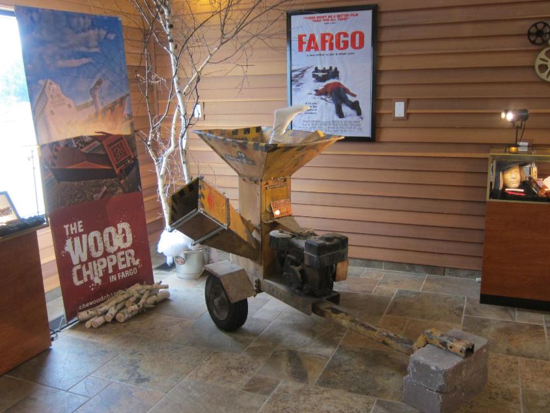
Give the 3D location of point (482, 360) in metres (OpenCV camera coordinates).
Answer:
(1.29, 0.96, 3.14)

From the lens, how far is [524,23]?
15.0 ft

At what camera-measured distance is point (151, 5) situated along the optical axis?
19.0ft

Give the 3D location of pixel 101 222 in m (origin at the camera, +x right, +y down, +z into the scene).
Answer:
(-1.53, 0.14, 4.49)

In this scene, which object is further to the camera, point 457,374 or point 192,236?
point 192,236

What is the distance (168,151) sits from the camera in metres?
5.06

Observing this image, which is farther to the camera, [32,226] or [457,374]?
[32,226]

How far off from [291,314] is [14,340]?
2148 mm

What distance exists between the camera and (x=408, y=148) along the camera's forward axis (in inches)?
205

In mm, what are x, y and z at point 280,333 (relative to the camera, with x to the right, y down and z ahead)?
(47, 1017, 4087)

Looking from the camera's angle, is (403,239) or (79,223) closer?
(79,223)

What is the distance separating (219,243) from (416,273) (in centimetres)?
243

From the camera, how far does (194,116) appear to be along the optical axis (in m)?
6.13

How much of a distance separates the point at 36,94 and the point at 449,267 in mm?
4166

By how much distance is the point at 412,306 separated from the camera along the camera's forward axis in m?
4.56

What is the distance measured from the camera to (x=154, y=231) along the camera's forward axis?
649cm

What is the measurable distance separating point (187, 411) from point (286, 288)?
1214 mm

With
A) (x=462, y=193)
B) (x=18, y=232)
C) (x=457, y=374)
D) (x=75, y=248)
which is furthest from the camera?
(x=462, y=193)

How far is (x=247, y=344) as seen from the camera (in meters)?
3.92

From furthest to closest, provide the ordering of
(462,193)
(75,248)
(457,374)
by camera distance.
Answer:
(462,193)
(75,248)
(457,374)

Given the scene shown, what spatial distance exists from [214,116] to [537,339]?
13.3 ft

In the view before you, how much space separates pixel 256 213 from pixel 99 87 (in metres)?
1.79

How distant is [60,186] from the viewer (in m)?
4.18
